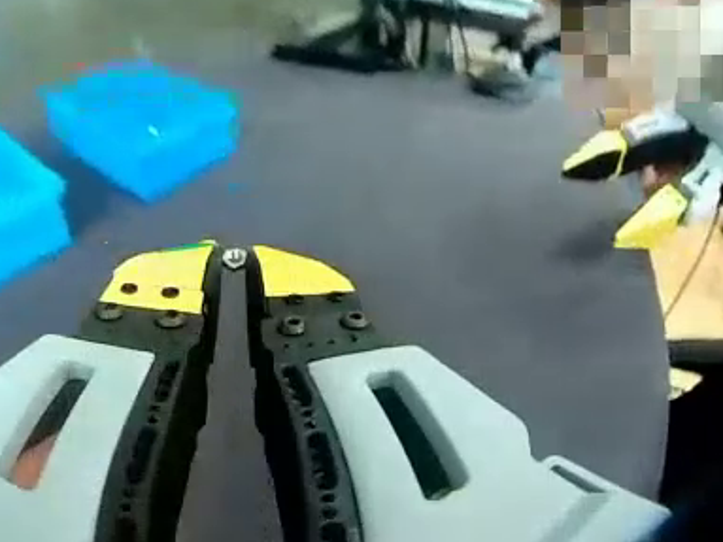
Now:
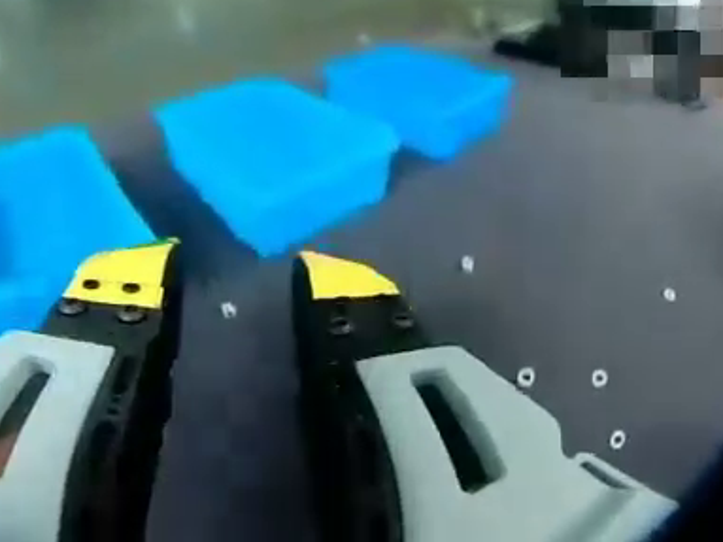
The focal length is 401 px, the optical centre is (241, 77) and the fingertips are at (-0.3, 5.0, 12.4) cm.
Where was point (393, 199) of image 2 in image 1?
[81, 245]
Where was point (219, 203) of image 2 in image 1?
out of view
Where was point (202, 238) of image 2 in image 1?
out of view
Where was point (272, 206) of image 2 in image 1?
out of view
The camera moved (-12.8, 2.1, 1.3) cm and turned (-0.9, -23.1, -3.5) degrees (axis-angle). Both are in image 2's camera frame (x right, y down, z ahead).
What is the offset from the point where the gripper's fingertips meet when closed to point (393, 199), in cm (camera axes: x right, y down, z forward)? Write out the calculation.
Match in image 1: (81, 245)
Lens distortion: too large to triangulate
Estimated depth ≈ 26.9 cm
Right of the camera ≈ 11.2 cm
Down from the camera ≈ 8.9 cm
Offset = (right, down, depth) - fingertips = (11.2, 8.9, 26.9) - (-0.3, 5.0, 12.4) = (11.5, 3.9, 14.5) cm
Between the fingers? no
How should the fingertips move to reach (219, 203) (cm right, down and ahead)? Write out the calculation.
Match in image 1: out of view, so can't triangulate
Estimated depth ≈ 25.6 cm
Right of the camera ≈ -1.4 cm
Down from the camera ≈ 8.3 cm
Offset = (right, down, depth) - fingertips = (-1.4, 8.3, 25.6) - (-0.3, 5.0, 12.4) = (-1.1, 3.3, 13.2) cm
Between the fingers? no
